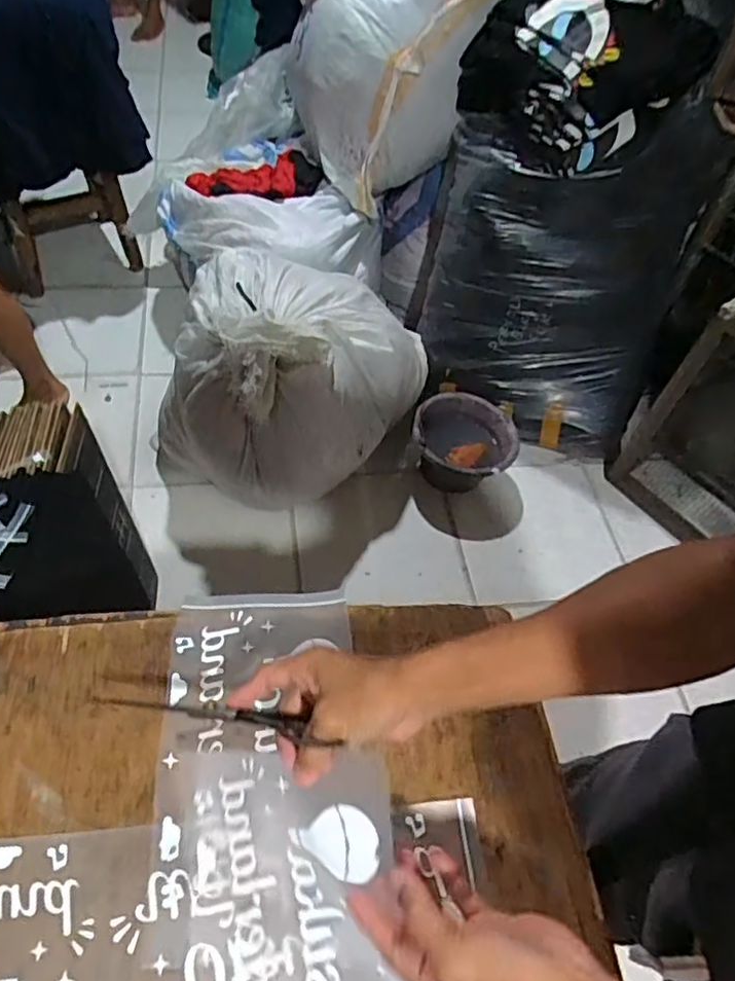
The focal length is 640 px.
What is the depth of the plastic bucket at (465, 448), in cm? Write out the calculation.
Edges: (412, 439), (519, 439)
True span ≈ 27.8 cm
Apparent span = 519 − 412 = 107 px
Depth = focal length × true span ÷ apparent span = 640 × 27.8 ÷ 107 = 166.3 cm
